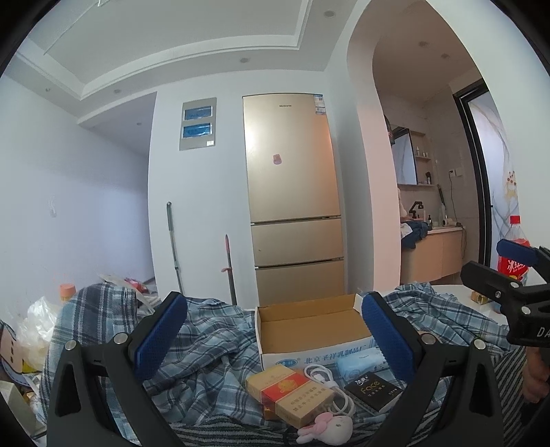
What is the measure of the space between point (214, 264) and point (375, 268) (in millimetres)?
1230

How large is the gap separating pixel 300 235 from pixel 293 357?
0.937 m

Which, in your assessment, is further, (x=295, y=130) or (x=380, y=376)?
(x=295, y=130)

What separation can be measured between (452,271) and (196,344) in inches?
78.78

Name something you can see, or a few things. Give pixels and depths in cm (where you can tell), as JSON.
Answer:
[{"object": "cigarette carton", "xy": [288, 395], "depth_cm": 17.3}, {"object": "red iced-tea bottle", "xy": [507, 266]}, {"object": "white cable", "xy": [330, 385]}, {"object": "blue tissue pack", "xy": [360, 364], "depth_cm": 23.0}, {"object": "gold fridge", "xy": [292, 192], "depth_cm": 117.1}, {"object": "pink-and-white plush bunny", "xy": [326, 428]}]

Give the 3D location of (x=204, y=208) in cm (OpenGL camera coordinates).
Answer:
(-57.4, 18.8, -164.7)

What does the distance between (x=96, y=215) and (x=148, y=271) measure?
1.513m

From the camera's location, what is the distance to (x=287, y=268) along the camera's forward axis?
1181mm

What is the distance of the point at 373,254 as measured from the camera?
4.260ft

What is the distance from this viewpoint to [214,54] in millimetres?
1312

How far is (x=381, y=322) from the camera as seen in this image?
8.4 centimetres

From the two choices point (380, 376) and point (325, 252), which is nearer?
point (380, 376)

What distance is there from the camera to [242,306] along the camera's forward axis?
5.535 feet

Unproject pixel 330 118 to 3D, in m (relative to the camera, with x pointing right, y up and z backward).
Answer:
(0.509, 1.039, -1.689)

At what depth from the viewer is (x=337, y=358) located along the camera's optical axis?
0.267 m

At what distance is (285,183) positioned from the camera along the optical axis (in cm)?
116.7

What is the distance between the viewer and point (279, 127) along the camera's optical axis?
115.0cm

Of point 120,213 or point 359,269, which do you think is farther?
point 120,213
